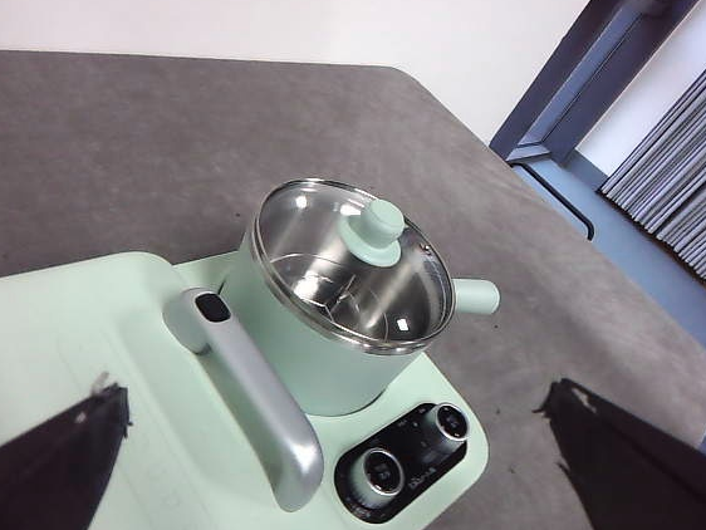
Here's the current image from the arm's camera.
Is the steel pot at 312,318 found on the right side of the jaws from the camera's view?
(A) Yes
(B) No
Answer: (B)
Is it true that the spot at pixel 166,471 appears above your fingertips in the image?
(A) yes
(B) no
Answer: (B)
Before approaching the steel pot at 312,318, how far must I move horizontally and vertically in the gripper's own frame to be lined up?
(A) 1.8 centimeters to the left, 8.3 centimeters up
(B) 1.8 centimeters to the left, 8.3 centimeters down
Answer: (B)
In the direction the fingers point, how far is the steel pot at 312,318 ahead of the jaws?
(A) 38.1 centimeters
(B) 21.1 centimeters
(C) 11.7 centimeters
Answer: (B)
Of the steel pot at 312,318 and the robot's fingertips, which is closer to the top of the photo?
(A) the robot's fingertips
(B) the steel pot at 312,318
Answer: (B)
